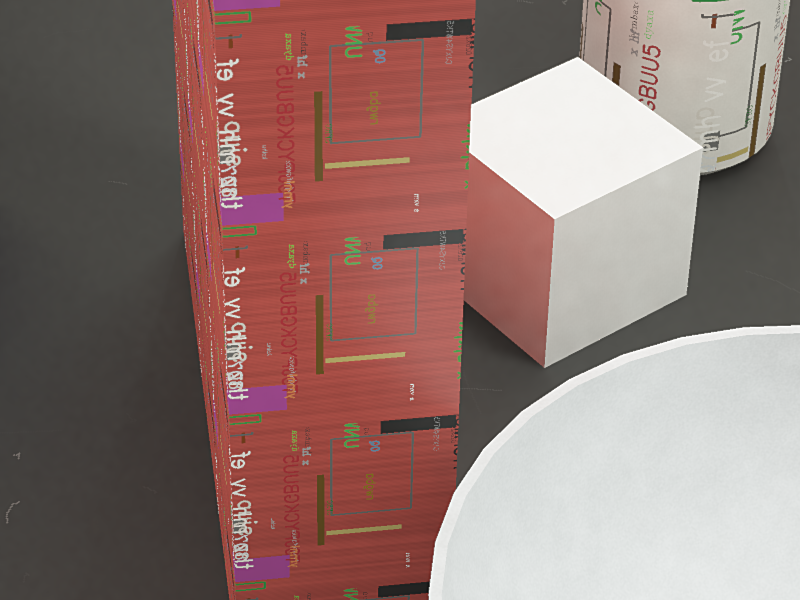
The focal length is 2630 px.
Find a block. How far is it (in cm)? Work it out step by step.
Pixel: (575, 211)
Edge pixels: (577, 350), (589, 66)
Apparent size = √((589 - 577)² + (350 - 66)²) = 284 px
Physical size ≈ 8.9 cm
Depth = focal length · physical size / apparent size = 2630 · 8.9 / 284 = 82.4 cm
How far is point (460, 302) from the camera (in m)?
0.624
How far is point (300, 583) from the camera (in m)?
0.679
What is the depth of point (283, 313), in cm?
61.8
